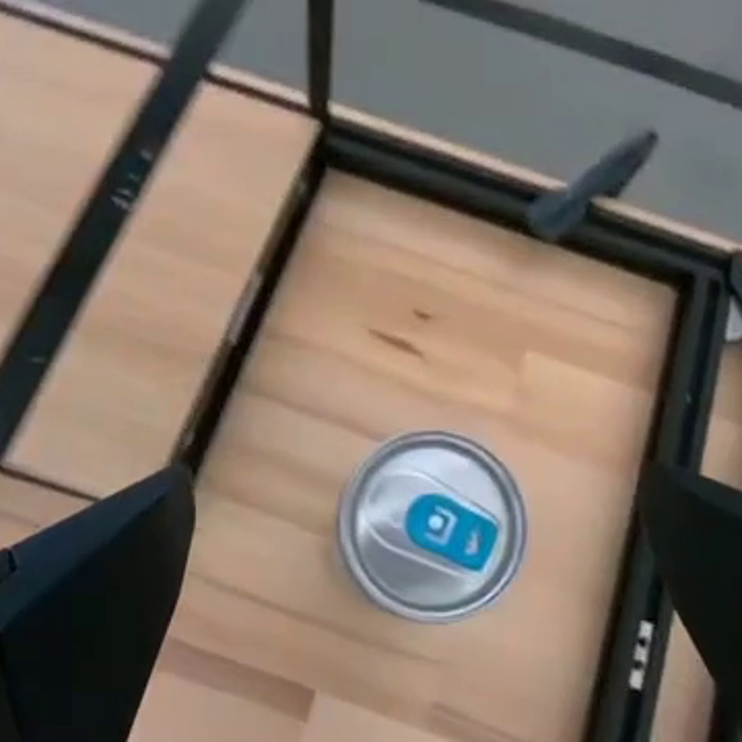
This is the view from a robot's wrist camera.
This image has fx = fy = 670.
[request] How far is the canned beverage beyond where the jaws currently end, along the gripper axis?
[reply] ~6.4 in
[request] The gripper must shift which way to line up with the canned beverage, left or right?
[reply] Right
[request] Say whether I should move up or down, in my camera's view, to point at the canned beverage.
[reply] Down
